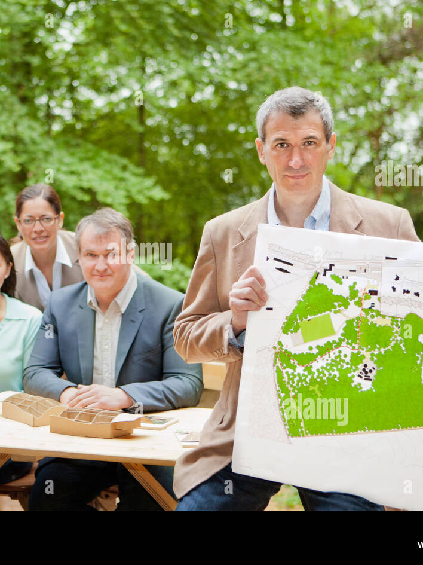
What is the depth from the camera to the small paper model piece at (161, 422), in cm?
333.2
